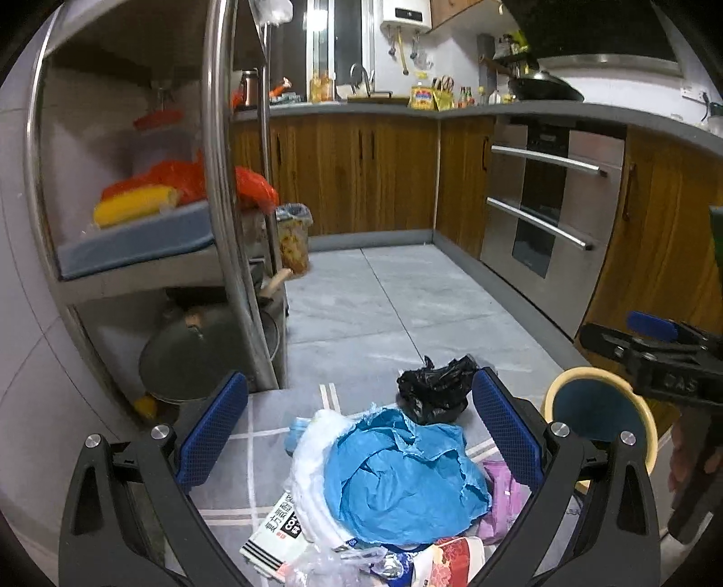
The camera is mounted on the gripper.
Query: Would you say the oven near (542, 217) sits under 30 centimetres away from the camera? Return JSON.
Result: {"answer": false}
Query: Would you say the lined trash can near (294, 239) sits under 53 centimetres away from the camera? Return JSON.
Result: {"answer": false}
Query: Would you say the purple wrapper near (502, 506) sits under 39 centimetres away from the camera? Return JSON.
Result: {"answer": true}
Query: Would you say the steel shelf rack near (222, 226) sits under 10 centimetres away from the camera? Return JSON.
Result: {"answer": false}
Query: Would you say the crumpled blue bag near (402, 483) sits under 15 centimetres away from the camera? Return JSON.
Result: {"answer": false}
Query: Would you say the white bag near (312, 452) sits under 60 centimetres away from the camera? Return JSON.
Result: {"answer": true}
